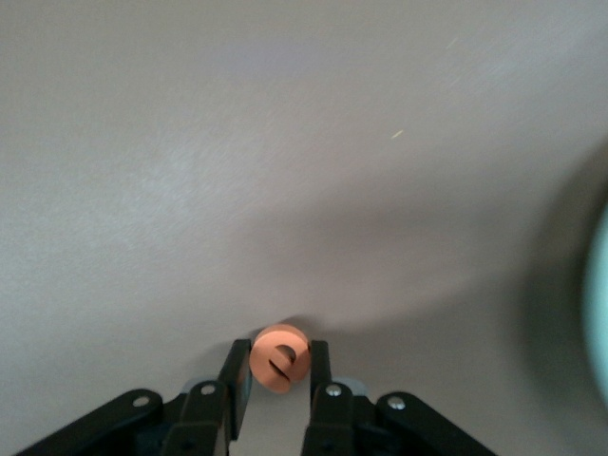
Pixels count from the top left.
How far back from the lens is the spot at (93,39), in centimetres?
16.5cm.
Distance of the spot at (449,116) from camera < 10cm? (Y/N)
N.
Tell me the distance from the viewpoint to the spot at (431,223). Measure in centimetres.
About 16.5cm from the camera.
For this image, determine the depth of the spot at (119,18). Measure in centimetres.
Around 16.4cm.
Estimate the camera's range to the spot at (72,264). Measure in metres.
I'd say 0.173m.
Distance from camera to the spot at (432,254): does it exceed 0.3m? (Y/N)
N.
